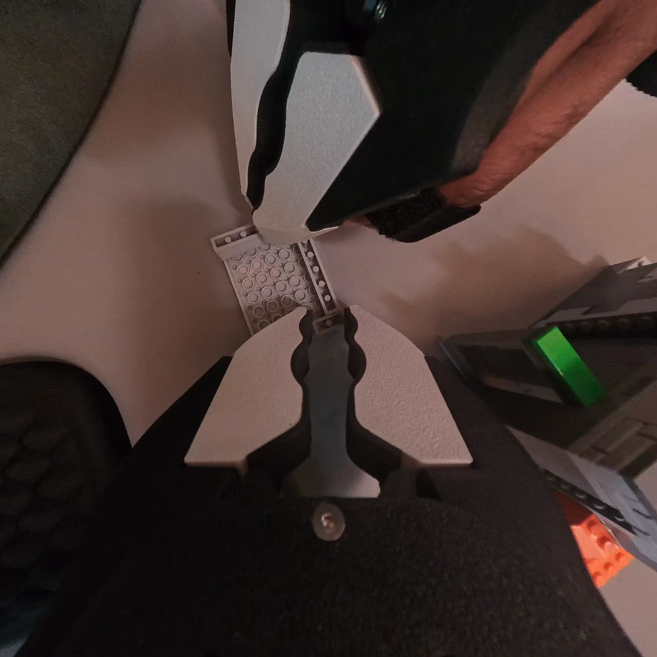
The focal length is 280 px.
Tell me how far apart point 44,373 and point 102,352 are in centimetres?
2.4

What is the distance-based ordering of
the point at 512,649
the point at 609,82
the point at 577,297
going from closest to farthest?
the point at 512,649
the point at 609,82
the point at 577,297

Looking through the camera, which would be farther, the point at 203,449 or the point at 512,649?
the point at 203,449

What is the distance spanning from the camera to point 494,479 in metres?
0.060

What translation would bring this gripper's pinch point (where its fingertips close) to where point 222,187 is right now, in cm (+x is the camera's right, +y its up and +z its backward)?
(-6.0, 7.1, -1.2)

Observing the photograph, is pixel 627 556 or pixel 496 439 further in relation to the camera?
pixel 627 556

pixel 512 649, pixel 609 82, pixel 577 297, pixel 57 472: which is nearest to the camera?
pixel 512 649

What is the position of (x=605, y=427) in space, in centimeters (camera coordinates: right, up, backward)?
(7.2, -2.6, -7.2)

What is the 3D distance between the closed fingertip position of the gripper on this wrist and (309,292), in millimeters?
16

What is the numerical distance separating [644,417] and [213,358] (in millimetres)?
163

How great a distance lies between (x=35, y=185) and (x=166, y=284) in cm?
7.9

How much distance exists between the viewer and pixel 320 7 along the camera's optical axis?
0.066 meters

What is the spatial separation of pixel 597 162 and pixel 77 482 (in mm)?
326

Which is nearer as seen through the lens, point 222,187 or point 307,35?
point 307,35

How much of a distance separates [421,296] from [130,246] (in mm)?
165

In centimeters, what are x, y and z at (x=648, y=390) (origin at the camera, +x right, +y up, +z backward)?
(8.5, -1.7, -7.3)

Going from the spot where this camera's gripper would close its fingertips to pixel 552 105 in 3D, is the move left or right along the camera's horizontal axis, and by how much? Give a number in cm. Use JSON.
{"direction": "right", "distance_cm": 5.0}

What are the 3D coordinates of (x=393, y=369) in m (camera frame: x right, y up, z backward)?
(0.021, -0.013, -0.090)

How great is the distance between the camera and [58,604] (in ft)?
0.142

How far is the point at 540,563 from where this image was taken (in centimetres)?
4.8

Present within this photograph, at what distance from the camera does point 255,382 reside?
85 millimetres

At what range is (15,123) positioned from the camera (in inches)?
5.05

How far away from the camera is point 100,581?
46 mm

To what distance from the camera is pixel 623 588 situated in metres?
0.149

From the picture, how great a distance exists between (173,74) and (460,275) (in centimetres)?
20.2

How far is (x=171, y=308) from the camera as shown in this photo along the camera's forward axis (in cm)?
15.2

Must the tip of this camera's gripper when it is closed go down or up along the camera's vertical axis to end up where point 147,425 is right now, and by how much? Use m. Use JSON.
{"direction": "down", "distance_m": 0.061}
